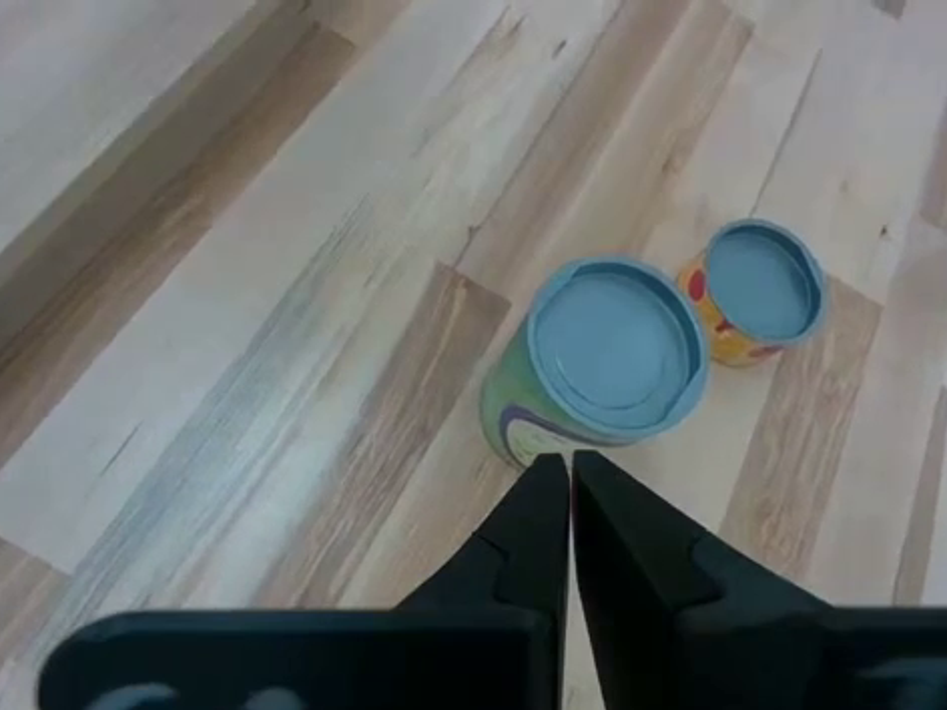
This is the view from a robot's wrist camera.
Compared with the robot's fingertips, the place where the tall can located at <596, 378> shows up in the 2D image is higher.
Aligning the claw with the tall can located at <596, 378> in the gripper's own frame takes 0.8 inches to the right and 0.9 inches down.
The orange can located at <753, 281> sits 9.3 inches from the gripper's fingertips.
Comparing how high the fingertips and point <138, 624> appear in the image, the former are higher.
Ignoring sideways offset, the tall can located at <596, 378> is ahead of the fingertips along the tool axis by 4.3 inches.
